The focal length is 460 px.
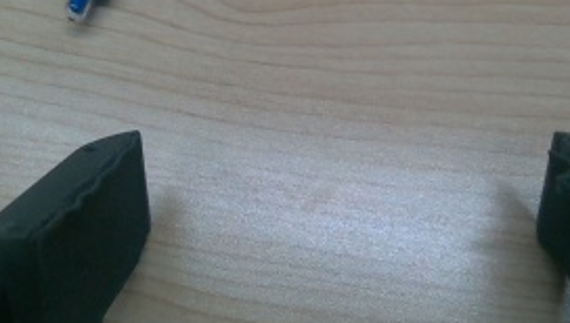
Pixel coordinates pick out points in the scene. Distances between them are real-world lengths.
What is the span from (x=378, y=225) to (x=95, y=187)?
60 mm

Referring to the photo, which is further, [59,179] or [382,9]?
[382,9]

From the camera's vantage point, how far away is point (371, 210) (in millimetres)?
105

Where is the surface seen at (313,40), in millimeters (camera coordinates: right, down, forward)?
(8, -33, 123)

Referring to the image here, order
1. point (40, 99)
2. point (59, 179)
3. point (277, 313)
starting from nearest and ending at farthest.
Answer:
point (59, 179), point (277, 313), point (40, 99)

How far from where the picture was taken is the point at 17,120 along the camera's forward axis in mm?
116

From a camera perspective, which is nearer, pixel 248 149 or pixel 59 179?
pixel 59 179

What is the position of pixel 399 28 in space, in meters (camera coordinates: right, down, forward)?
(0.032, -0.037, 0.124)

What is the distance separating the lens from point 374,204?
10.5cm

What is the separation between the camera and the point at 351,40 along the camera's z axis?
0.403 feet

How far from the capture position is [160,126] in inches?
4.50

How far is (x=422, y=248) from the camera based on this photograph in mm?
101

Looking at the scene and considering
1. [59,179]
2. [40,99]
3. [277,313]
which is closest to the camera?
[59,179]

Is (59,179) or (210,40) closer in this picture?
(59,179)

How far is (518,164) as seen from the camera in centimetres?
10.8

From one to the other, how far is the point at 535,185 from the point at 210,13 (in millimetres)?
96

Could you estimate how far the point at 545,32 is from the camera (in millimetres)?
122

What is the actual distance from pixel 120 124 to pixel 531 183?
0.330 ft

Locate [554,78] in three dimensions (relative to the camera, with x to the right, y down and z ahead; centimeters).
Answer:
(7.1, -2.2, 11.6)

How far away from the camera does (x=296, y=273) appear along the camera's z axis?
0.10 metres

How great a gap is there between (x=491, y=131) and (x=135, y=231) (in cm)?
8.5

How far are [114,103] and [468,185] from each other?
9.0cm

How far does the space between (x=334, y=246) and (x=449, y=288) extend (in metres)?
0.03
